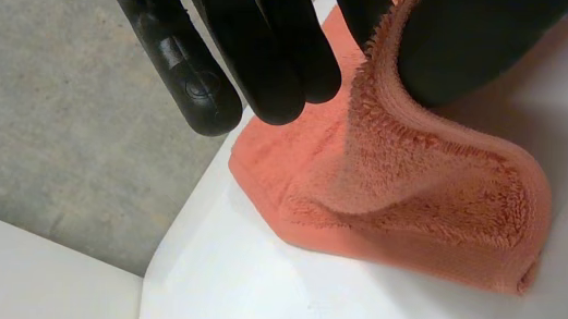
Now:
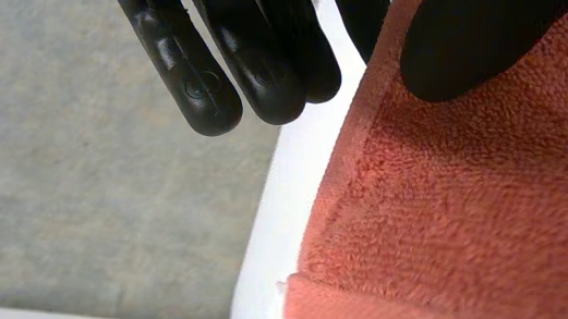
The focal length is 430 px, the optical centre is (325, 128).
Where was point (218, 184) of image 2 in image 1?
[171, 149]
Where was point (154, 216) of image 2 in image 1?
[107, 160]
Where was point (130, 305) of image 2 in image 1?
[63, 231]
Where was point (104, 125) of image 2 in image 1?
[87, 71]
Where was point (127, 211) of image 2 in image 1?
[85, 149]
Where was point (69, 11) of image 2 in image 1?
out of view
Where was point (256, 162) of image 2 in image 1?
[210, 140]
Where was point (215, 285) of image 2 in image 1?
[143, 236]
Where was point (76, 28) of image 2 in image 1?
out of view
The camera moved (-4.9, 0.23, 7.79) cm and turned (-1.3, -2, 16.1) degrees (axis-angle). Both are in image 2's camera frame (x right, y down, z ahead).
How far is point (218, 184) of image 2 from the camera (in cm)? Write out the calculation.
In image 1: (171, 149)
Lens distortion: small
Without the rotation = (171, 149) rotated by (1.3, 2, -16.1) degrees = (198, 178)
Shift in x = 198 - 218 = -20 px
Pixels from centre = 198 - 325 = -127 px
Depth = (focal length × move right - pixels from centre × move ahead) / shift = (430 × (-4.9) - (-127) × 7.79) / (-20) = (-2107 - (-989.33)) / (-20) = -1117.67 / (-20) = 55.9 cm
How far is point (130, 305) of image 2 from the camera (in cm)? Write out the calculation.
In image 1: (63, 231)
Lens distortion: small
Without the rotation = (63, 231) rotated by (1.3, 2, -16.1) degrees = (121, 284)
Shift in y = 284 - 305 = -21 px
Pixels from centre = 284 - 128 = 156 px
Depth = (focal length × move down - pixels from centre × move ahead) / shift = (430 × 0.23 - 156 × 7.79) / (-21) = (98.9 - 1215.24) / (-21) = -1116.34 / (-21) = 53.2 cm
